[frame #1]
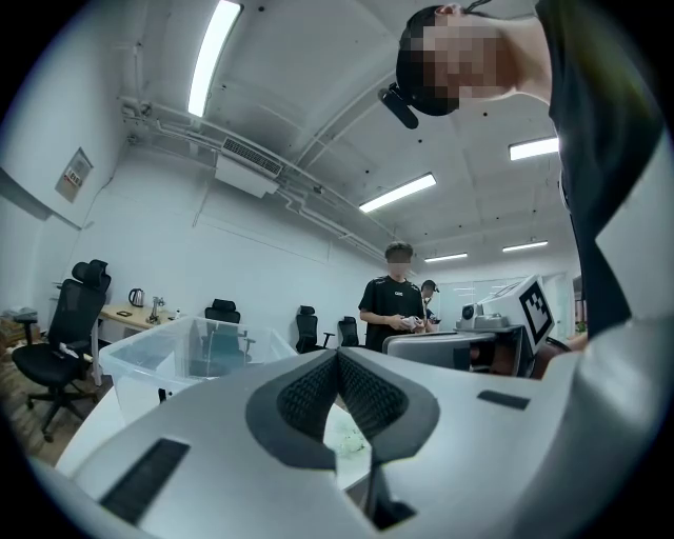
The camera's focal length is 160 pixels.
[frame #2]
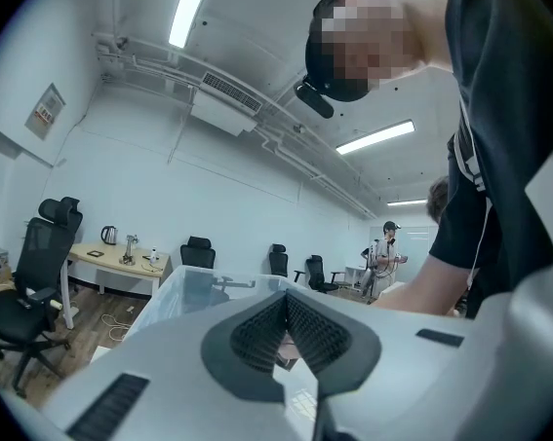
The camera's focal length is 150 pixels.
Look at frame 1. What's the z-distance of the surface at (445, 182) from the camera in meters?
2.5
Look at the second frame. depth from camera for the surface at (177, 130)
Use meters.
1.9
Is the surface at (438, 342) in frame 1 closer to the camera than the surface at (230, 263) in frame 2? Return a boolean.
True
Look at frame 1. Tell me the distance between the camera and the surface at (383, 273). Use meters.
5.1
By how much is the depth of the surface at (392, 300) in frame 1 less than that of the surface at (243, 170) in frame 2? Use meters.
1.4
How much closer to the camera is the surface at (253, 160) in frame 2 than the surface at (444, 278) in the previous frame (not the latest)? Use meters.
2.2
